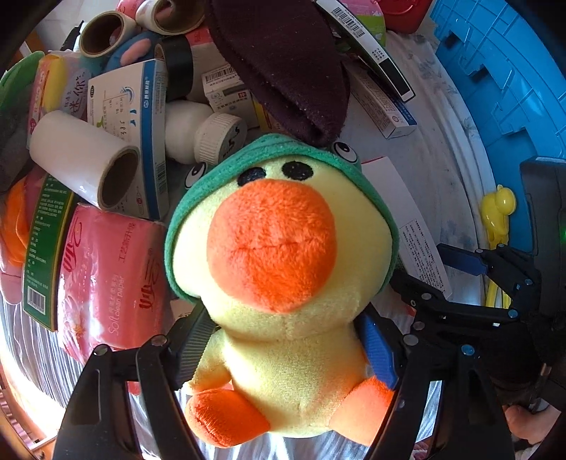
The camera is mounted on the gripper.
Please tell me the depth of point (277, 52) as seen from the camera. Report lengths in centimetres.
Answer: 9.6 centimetres
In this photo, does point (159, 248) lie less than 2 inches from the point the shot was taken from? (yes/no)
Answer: No
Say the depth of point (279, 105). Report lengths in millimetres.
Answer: 99 millimetres
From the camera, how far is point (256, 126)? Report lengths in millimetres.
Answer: 162 millimetres
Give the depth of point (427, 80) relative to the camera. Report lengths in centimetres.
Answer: 23.7 centimetres
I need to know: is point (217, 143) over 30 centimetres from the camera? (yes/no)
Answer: No
